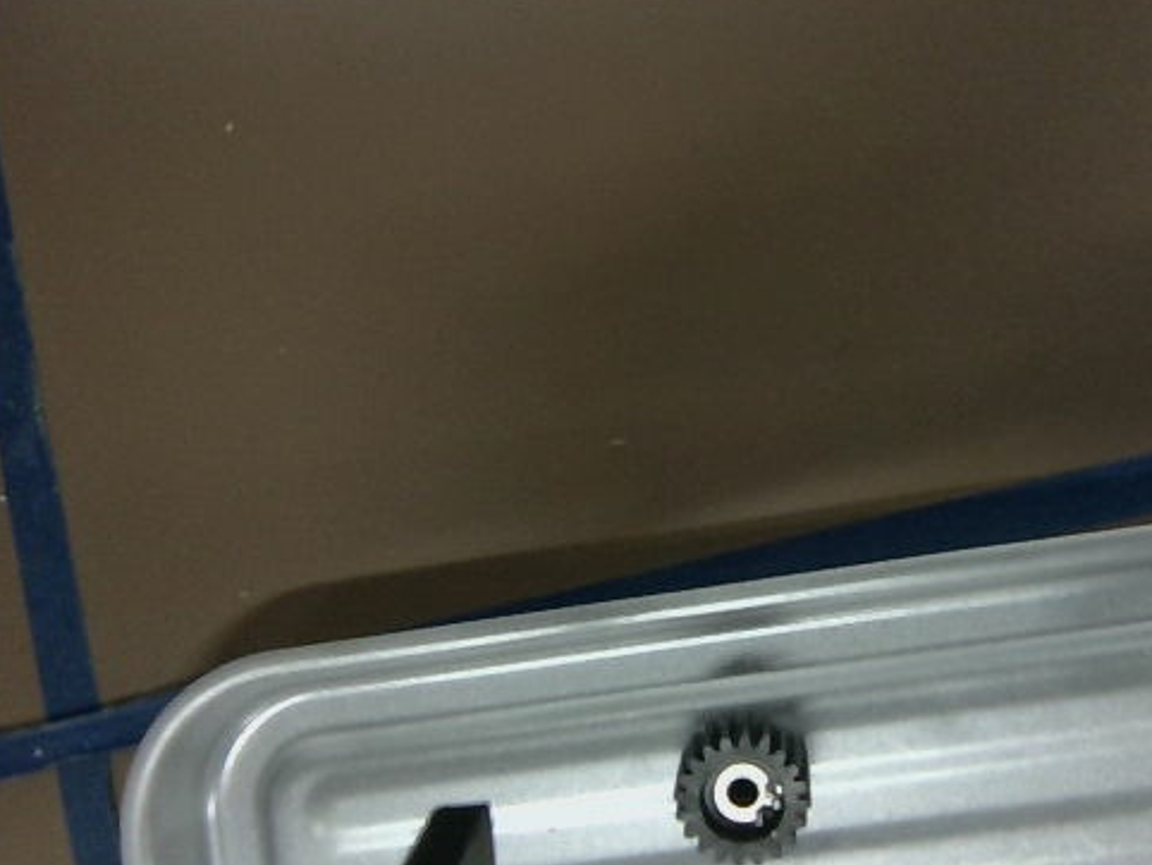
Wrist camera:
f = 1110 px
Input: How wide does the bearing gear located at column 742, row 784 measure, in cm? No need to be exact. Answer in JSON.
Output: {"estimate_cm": 2}
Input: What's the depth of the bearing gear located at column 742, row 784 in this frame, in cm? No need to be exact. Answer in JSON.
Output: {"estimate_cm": 18}
